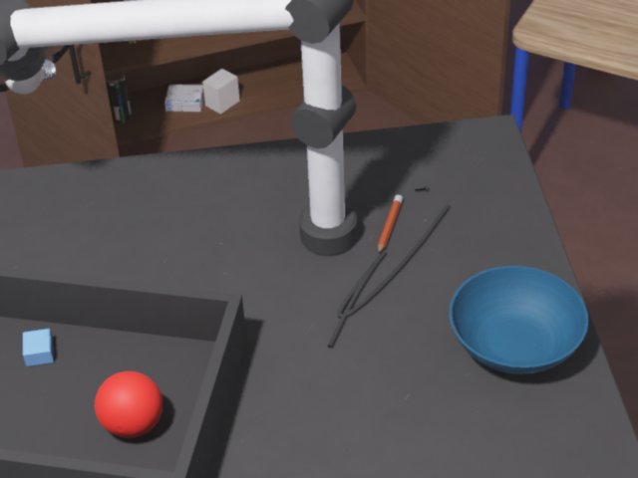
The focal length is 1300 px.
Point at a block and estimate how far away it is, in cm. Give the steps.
Position in the image: (38, 347)
Edges: (35, 330), (40, 364)
Apparent span = sqrt((40 - 35)**2 + (364 - 330)**2) = 34 px
Actual span ~ 4.0 cm
Depth = focal length * actual span / apparent span = 1300 * 4.0 / 34 = 152.9 cm
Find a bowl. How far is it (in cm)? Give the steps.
Position in the image: (518, 319)
Edges: (451, 320), (587, 320)
Apparent span = 587 - 451 = 136 px
Actual span ~ 15.2 cm
Depth = focal length * actual span / apparent span = 1300 * 15.2 / 136 = 145.3 cm
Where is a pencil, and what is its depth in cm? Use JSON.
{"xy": [390, 223], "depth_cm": 163.0}
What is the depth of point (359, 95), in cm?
333.8
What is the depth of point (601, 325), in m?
2.74
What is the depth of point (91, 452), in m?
1.40
